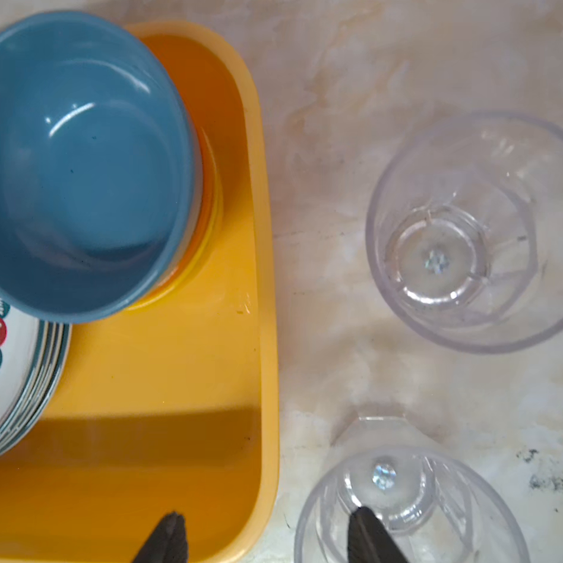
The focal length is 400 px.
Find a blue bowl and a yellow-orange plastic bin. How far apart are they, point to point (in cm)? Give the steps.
Blue bowl: at (69, 144), depth ≈ 20.0 cm
Yellow-orange plastic bin: at (152, 438), depth ≈ 26.0 cm
Difference across the image ≈ 15.9 cm
Depth difference = 26.0 - 20.0 = 6.0 cm
Straight-line distance = √(difference across the image² + depth difference²) = √(15.9² + 6.0²) = 17.0 cm
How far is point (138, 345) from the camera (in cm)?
26.4
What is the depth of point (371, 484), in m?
0.234
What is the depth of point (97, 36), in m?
0.158
